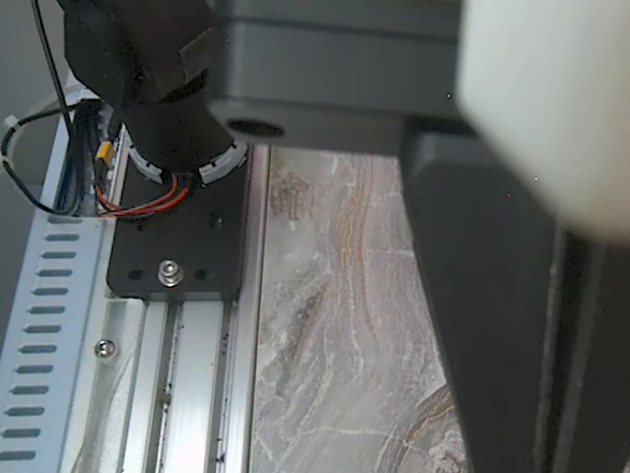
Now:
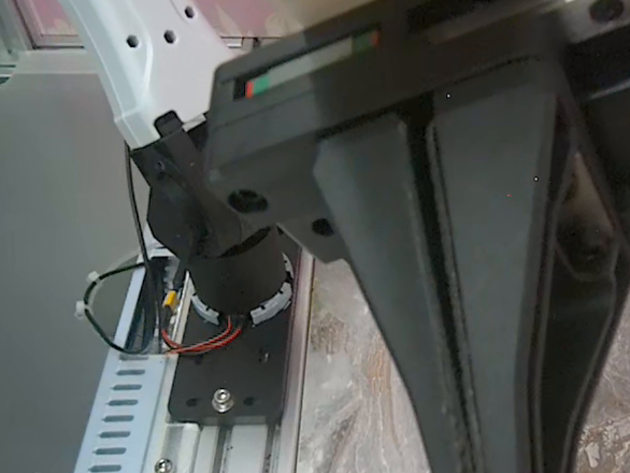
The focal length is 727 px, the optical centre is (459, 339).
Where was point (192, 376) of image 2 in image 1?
[134, 244]
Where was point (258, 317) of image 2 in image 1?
[208, 176]
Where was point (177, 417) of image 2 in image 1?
[119, 291]
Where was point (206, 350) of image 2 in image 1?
[149, 214]
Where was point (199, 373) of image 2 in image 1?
[142, 241]
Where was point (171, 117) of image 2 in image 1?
out of view
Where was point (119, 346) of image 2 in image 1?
[47, 207]
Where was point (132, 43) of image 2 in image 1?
out of view
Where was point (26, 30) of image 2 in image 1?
out of view
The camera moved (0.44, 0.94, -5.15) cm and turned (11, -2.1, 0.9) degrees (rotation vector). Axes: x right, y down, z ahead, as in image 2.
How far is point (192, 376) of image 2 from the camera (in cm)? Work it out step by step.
In image 1: (134, 244)
Lens distortion: small, but non-square pixels can throw off triangulation
Depth ≈ 46.5 cm
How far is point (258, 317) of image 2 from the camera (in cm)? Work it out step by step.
In image 1: (208, 176)
Lens distortion: small, but non-square pixels can throw off triangulation
Depth ≈ 48.4 cm
